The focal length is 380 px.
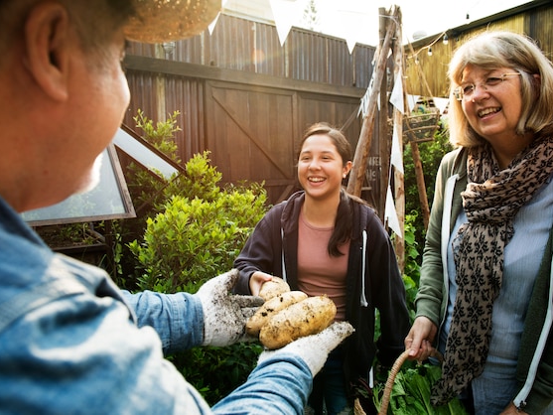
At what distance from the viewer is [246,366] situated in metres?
2.40

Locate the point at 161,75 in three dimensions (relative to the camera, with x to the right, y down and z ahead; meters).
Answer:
(-2.01, -2.30, 6.64)

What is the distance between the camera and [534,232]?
1.66 m

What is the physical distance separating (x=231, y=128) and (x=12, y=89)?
710 centimetres

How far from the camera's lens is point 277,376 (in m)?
0.96

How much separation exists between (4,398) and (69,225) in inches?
145

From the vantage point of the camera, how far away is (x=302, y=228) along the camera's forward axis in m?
2.52

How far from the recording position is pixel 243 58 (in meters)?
7.61

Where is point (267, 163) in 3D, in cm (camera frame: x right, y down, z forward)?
(-19, -94, 800)

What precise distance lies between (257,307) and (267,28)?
735cm

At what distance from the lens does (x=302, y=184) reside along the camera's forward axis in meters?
2.55

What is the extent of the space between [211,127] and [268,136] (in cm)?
130

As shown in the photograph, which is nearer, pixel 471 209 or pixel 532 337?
pixel 532 337

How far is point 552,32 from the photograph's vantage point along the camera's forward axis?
6371mm

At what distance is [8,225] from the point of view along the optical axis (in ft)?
1.79

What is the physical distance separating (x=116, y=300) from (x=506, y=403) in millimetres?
1881

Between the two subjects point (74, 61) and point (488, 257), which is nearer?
point (74, 61)

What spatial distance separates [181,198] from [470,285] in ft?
9.28

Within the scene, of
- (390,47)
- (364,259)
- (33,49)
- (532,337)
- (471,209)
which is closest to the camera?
(33,49)

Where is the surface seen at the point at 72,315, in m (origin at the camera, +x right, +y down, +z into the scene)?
(-0.29, 0.16, 0.55)

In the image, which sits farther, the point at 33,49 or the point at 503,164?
the point at 503,164

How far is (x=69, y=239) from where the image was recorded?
139 inches

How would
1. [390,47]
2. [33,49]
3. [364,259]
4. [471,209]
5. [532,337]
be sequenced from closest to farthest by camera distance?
1. [33,49]
2. [532,337]
3. [471,209]
4. [364,259]
5. [390,47]
